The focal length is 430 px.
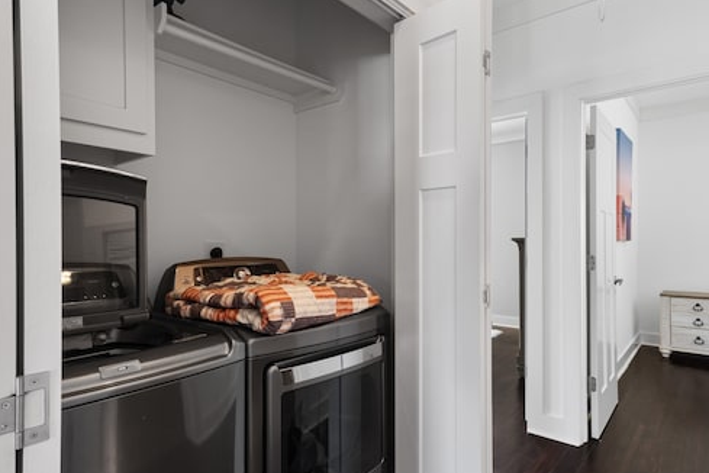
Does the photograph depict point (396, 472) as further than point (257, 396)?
Yes

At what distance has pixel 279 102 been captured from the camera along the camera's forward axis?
85.4 inches

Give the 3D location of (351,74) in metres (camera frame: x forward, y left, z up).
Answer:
(2.02, 0.02, 0.75)

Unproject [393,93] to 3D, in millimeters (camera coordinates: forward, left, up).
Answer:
(1672, -148, 551)

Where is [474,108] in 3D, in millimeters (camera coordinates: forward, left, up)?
(1390, -382, 408)

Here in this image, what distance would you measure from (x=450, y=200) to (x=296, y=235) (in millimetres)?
986

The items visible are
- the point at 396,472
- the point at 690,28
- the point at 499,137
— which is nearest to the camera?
the point at 396,472

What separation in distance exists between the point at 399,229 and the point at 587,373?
186cm

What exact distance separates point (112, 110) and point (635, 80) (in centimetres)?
262

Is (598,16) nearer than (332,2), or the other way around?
(332,2)

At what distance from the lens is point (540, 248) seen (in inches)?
108

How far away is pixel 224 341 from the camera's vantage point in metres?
1.11

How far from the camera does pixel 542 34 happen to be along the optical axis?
9.16 ft

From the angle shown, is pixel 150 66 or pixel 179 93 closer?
pixel 150 66

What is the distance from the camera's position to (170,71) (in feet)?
5.64

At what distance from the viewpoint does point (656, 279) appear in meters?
5.01

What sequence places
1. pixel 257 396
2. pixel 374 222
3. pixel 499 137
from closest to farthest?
pixel 257 396 < pixel 374 222 < pixel 499 137

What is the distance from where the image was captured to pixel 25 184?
623mm

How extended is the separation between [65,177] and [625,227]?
4.39 metres

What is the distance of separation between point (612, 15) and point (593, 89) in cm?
42

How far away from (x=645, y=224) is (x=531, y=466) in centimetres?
386

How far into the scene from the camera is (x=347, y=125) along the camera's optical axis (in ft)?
6.62

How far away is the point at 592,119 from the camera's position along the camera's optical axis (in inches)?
109
